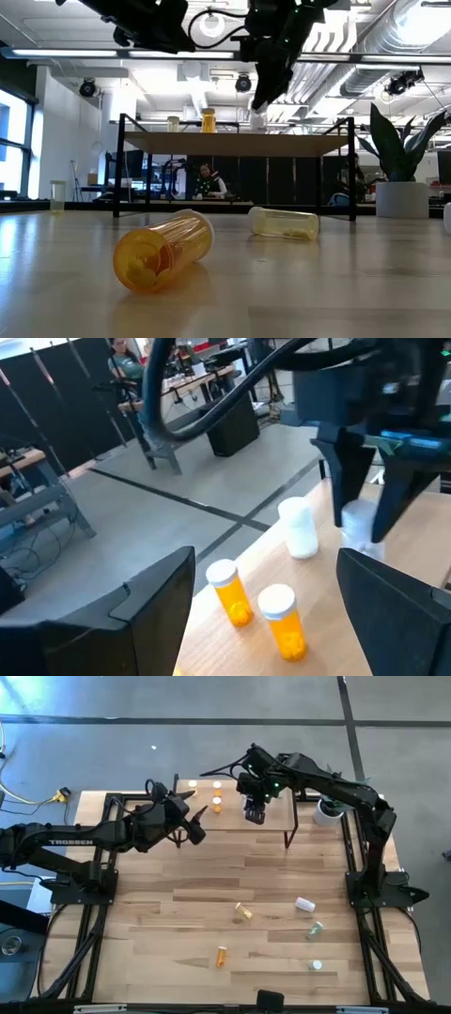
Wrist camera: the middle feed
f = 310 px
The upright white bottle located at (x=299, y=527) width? 32mm
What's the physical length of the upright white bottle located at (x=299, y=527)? 67mm
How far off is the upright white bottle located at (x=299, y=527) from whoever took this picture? 310mm
